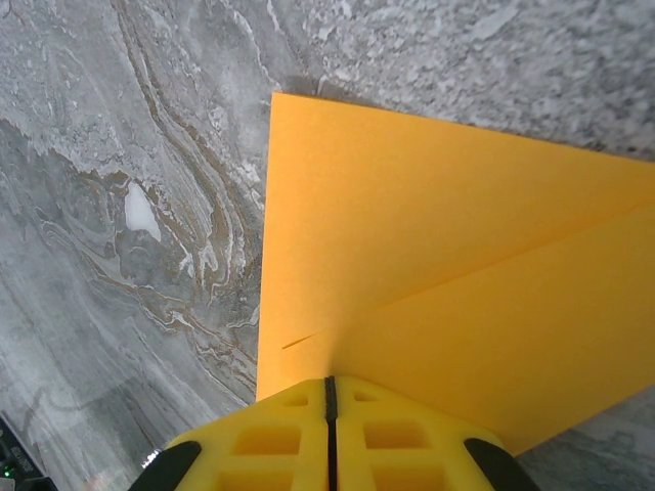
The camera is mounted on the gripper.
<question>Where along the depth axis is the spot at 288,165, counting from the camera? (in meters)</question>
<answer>0.084 meters.</answer>
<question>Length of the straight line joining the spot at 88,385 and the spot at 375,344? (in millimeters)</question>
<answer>199 millimeters.</answer>
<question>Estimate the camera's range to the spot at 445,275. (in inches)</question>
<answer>2.8 inches.</answer>
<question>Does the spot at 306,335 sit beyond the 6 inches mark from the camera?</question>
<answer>Nope.</answer>
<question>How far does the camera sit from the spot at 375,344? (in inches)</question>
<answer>3.3 inches.</answer>
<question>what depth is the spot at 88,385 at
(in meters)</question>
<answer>0.214 meters.</answer>
